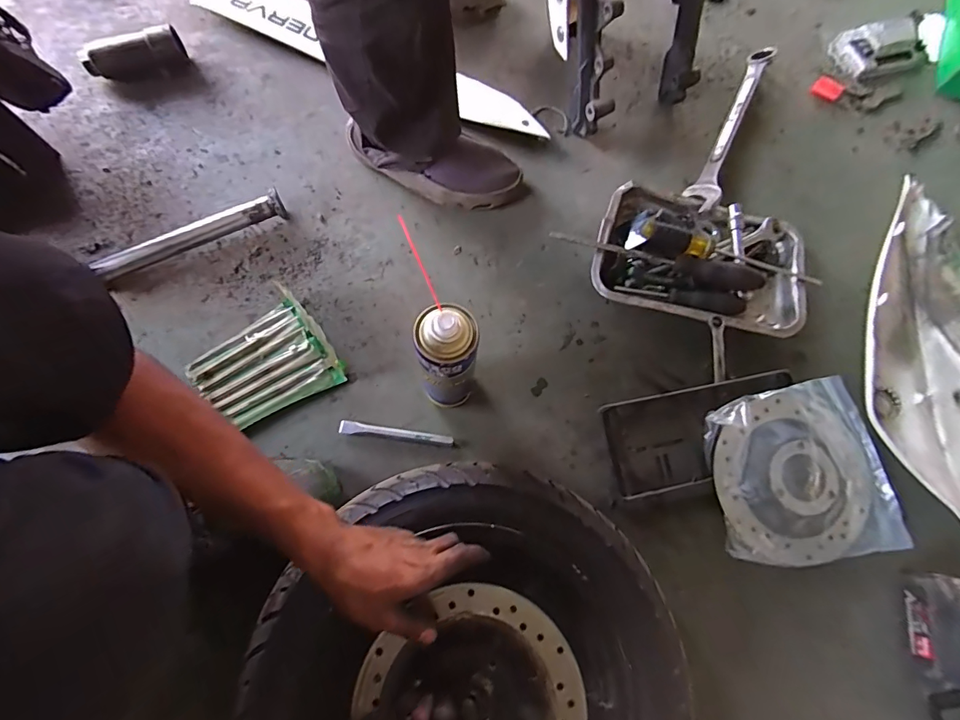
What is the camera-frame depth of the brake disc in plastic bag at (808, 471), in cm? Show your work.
Edges: (787, 386), (823, 564)
True size across the view ≈ 23.3 cm
Size in pixels = √((823 − 787)² + (564 − 386)²) = 182 px
Focal length ≈ 450 px
Distance = focal length × true size ÷ size in pixels = 450 × 23.3 ÷ 182 = 57.6 cm
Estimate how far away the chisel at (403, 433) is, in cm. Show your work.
Edges: (338, 426), (454, 440)
True size across the view ≈ 15.5 cm
Size in pixels = √((454 − 338)² + (440 − 426)²) = 117 px
Distance = focal length × true size ÷ size in pixels = 450 × 15.5 ÷ 117 = 59.6 cm
